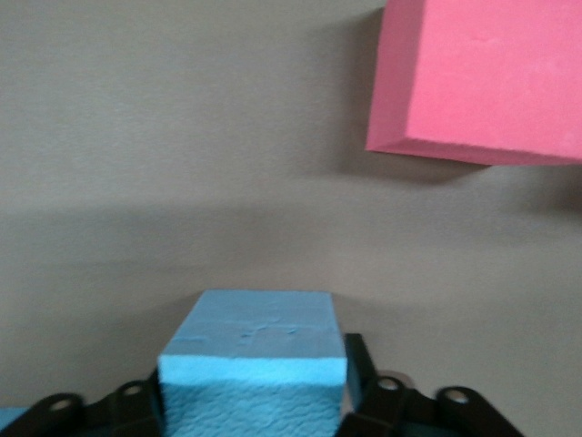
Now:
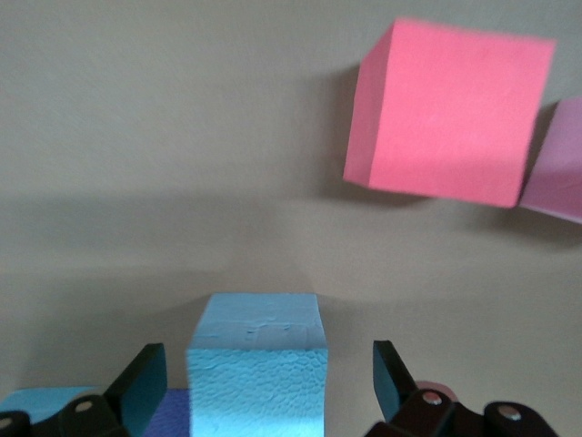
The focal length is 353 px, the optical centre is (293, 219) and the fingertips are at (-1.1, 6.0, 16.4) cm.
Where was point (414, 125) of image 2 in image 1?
[467, 51]
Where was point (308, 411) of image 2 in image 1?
out of view
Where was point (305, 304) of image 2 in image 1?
[316, 303]
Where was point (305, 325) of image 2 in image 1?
[315, 328]
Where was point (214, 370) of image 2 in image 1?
[195, 384]
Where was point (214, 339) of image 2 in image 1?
[197, 343]
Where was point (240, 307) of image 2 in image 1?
[238, 306]
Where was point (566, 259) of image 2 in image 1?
out of view
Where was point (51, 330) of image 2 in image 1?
[21, 339]
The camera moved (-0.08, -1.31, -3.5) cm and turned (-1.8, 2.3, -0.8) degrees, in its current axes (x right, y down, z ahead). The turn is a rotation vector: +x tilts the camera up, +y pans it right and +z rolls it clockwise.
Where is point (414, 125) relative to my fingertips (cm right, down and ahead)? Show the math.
In image 1: (467, 51)
Lens distortion: small
With the camera's turn undone = (467, 51) rotated by (1.8, -2.3, 0.8) degrees = (455, 43)
Parallax in y = 43 − 125 = -82 px
Pixels from centre = 43 − 219 = -176 px
Depth = (focal length × move down − pixels from centre × move ahead) ÷ parallax = (353 × (-1.31) − (-176) × (-3.5)) ÷ (-82) = (-462.43 − 616) ÷ (-82) = -1078.43 ÷ (-82) = 13.2 cm
Right of the camera = (x − centre x) × depth ÷ focal length = (414 − 293) × 13.2 ÷ 353 = 4.5 cm
Down from the camera = (y − centre y) × depth ÷ focal length = (125 − 219) × 13.2 ÷ 353 = -3.5 cm
From the fingertips = (right, down, depth) − fingertips = (4.5, -3.5, 13.2) − (-1.1, 6.0, 16.4) = (5.6, -9.5, -3.2) cm
Is that point where the fingertips would close? no
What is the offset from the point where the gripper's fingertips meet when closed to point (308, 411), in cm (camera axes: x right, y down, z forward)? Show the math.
In image 1: out of view, so can't triangulate
Depth by eye ≈ 15.0 cm
Right of the camera = (x − centre x) × depth ÷ focal length = (308 − 293) × 15.0 ÷ 353 = 0.6 cm
Down from the camera = (y − centre y) × depth ÷ focal length = (411 − 219) × 15.0 ÷ 353 = 8.2 cm
From the fingertips = (right, down, depth) − fingertips = (0.6, 8.2, 15.0) − (-1.1, 6.0, 16.4) = (1.7, 2.2, -1.4) cm
Is that point where the fingertips would close? no
